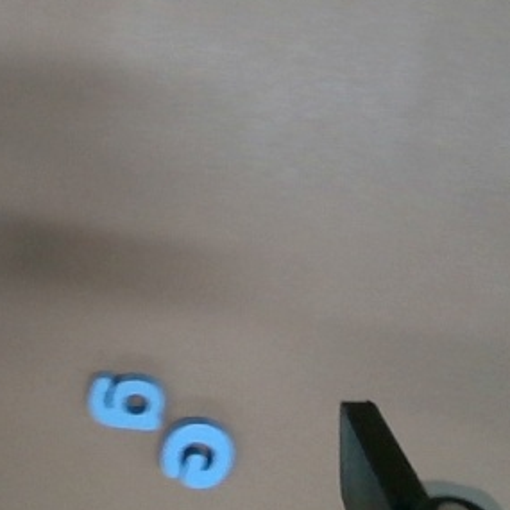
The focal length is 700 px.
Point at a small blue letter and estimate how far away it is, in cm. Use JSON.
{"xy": [197, 455], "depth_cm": 31.9}
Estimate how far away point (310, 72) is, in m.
0.30
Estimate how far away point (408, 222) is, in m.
0.32
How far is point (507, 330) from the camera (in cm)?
32.3
